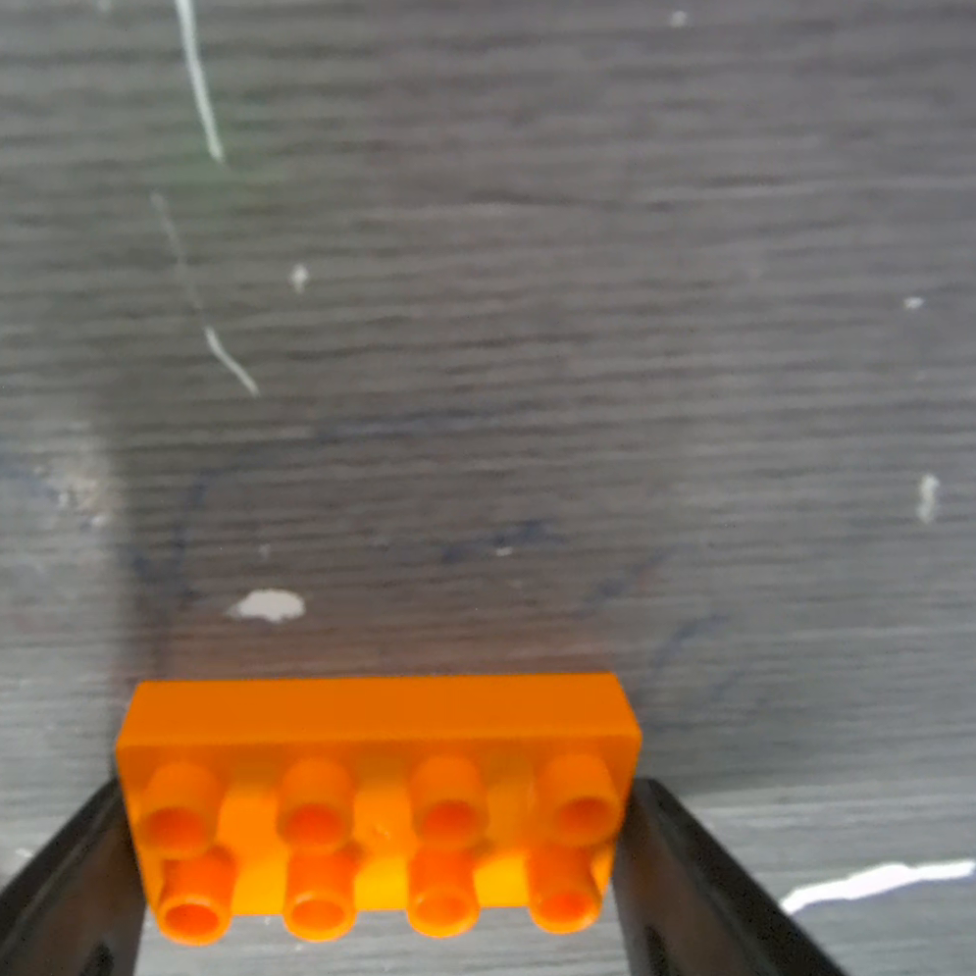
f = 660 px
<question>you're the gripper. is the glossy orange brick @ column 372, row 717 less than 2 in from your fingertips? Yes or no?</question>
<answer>yes</answer>
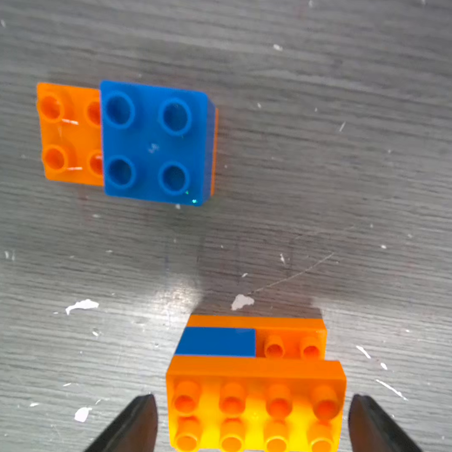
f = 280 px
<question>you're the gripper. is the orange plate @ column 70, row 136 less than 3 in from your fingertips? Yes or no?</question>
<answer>no</answer>
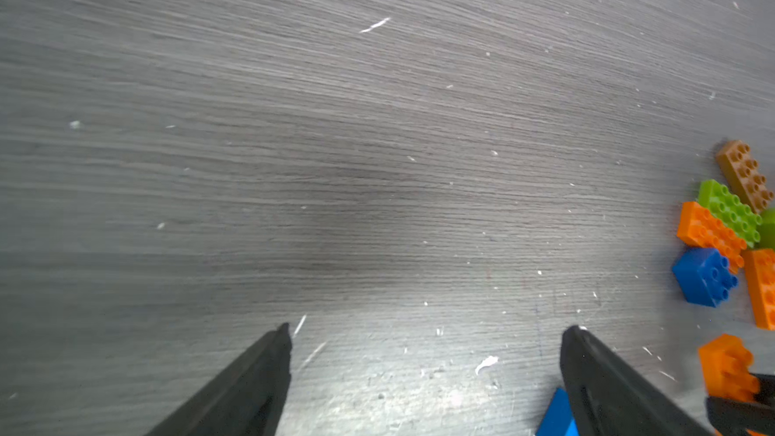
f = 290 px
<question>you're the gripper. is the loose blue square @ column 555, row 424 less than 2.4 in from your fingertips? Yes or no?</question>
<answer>no</answer>
